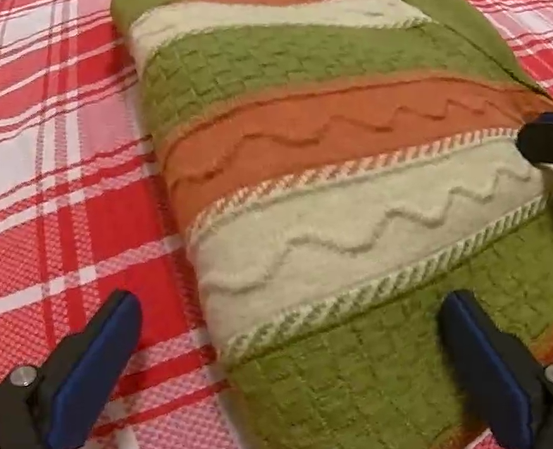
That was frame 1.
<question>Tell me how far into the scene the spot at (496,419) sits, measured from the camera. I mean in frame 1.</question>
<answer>The spot at (496,419) sits about 2.8 inches away.</answer>
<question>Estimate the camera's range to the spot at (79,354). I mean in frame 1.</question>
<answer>Somewhere near 3.3 inches.</answer>
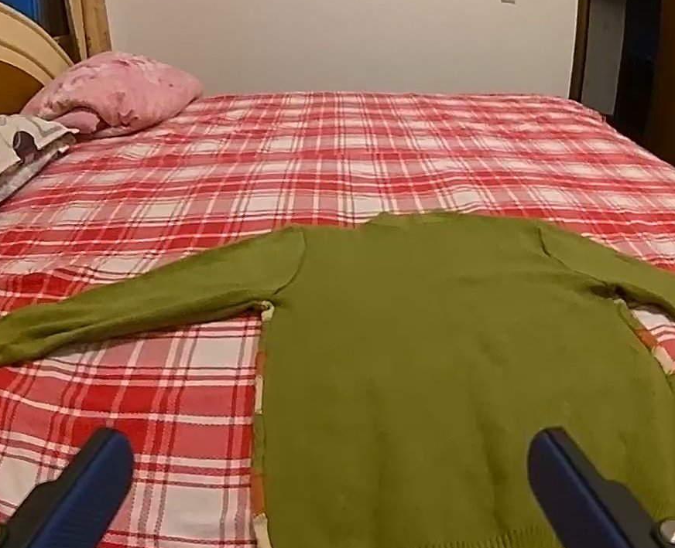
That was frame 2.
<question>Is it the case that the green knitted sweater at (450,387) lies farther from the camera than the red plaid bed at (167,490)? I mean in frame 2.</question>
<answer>Yes</answer>
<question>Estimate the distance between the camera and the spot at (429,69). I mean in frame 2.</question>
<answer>Close to 88.9 inches.</answer>
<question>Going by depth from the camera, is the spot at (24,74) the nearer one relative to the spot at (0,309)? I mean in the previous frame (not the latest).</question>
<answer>No</answer>
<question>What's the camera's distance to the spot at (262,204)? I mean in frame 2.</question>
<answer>Estimated at 28.3 inches.</answer>
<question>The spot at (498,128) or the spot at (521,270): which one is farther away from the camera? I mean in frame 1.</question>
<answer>The spot at (498,128) is further.</answer>
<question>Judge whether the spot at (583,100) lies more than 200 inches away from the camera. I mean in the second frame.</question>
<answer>No</answer>
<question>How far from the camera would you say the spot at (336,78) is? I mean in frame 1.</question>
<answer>The spot at (336,78) sits about 5.7 inches away.</answer>
